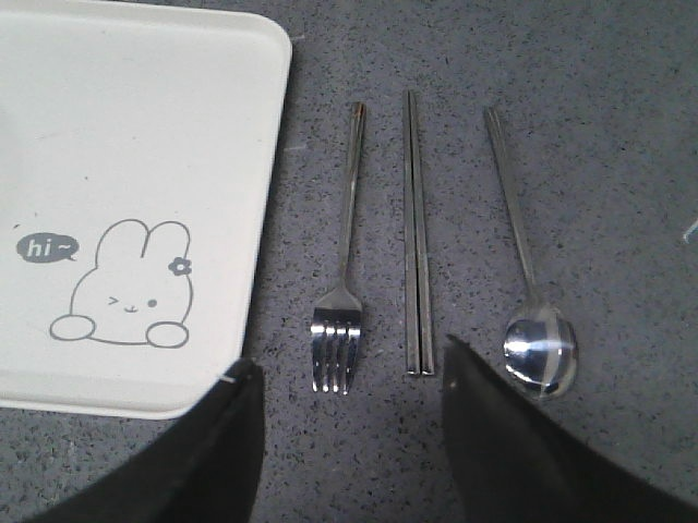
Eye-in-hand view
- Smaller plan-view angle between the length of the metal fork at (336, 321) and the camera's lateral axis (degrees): 88
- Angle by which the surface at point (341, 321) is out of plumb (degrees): 84
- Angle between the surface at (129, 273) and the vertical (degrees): 90
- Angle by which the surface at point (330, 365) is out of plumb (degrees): 69
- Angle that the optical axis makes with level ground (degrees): 63
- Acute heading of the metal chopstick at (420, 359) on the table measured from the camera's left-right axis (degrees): 88
